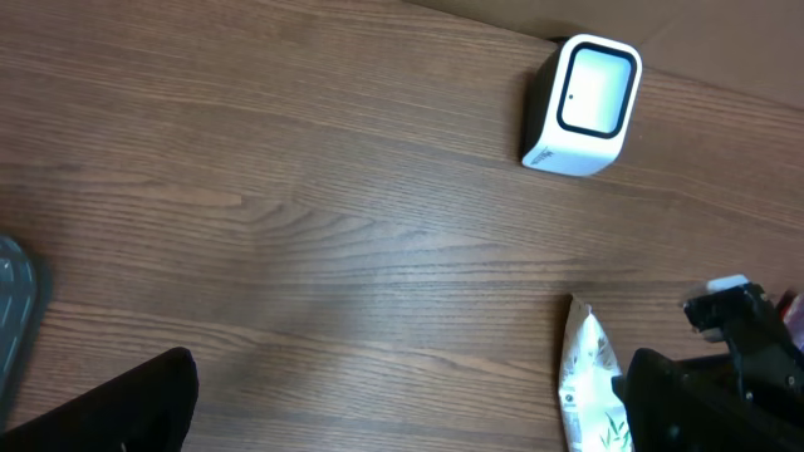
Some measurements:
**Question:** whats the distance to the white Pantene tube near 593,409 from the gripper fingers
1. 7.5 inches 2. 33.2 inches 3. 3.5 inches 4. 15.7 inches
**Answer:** 4

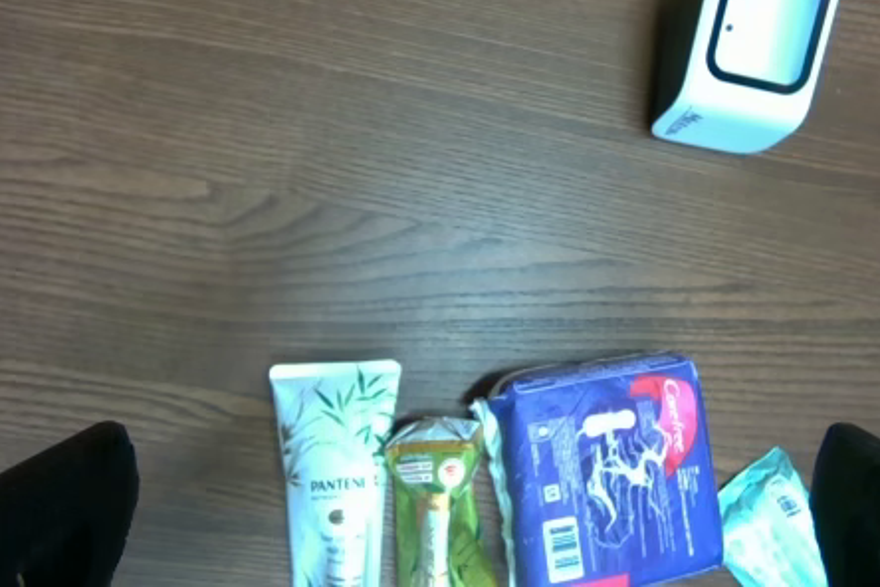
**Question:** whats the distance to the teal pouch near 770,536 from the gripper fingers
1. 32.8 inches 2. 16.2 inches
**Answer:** 2

